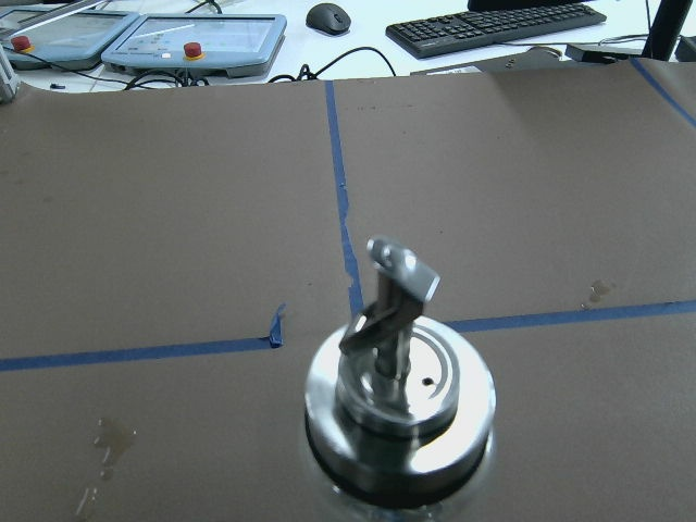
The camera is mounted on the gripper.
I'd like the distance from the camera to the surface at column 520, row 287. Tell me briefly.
Somewhere near 38.3 centimetres.
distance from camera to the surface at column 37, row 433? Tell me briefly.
30.1 centimetres or so.
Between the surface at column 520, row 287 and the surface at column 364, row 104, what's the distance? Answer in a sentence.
I'd say 31.2 centimetres.
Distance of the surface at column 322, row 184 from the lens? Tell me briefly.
Maybe 48.1 centimetres.
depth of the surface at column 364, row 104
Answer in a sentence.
The depth is 59.2 centimetres.
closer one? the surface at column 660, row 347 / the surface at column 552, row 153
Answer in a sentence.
That would be the surface at column 660, row 347.
